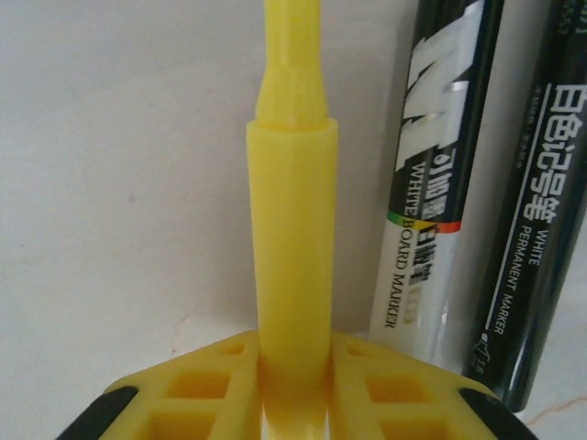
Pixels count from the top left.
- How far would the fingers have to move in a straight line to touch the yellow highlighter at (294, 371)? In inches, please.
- 0.8 inches
